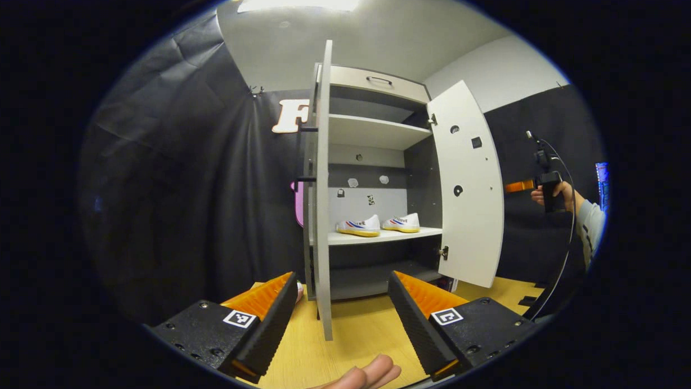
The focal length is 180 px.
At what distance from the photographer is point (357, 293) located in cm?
46.0

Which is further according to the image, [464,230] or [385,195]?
[385,195]

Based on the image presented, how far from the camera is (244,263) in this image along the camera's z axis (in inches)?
29.37

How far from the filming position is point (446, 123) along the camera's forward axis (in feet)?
1.779

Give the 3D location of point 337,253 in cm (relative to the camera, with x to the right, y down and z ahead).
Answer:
(-3.4, 28.5, 71.7)

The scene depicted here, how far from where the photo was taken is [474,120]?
40.9 centimetres

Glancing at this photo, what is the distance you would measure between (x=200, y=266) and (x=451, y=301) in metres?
0.742

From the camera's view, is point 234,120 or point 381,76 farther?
point 234,120

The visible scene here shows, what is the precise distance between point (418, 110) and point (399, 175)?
0.376 m

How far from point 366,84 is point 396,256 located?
85.4 cm

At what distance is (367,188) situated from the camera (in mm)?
800

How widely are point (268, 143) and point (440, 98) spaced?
0.924m

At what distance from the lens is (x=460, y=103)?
45.0cm

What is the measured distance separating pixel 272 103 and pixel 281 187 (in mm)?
658

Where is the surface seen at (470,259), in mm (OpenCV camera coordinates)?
(396, 234, 427)

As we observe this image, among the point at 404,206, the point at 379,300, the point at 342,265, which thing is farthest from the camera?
the point at 404,206

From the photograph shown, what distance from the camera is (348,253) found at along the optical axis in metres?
0.724

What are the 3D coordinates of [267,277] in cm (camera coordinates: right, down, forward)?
(-43.8, 53.4, 83.4)

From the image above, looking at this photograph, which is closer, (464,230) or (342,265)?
(464,230)

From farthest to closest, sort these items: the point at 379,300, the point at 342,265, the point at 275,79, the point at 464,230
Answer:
the point at 275,79 > the point at 342,265 > the point at 379,300 > the point at 464,230

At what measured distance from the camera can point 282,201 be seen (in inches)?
35.64

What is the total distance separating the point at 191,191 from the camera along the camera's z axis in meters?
0.454

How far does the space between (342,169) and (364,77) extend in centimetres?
48.1
